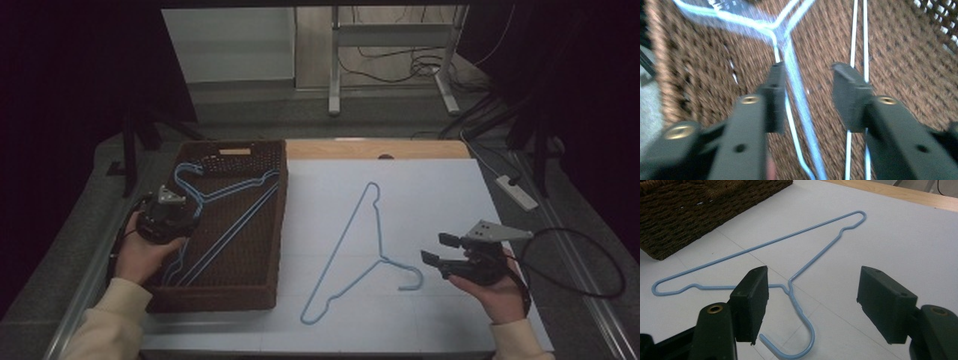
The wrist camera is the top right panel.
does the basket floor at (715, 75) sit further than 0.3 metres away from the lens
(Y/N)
N

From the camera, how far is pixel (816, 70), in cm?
approximately 20.1 centimetres

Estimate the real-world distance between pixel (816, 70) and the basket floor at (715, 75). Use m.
approximately 0.112 metres

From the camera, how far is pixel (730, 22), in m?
approximately 0.243 metres

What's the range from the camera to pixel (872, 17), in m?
approximately 0.213 metres

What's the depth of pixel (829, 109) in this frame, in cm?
approximately 18.4 centimetres

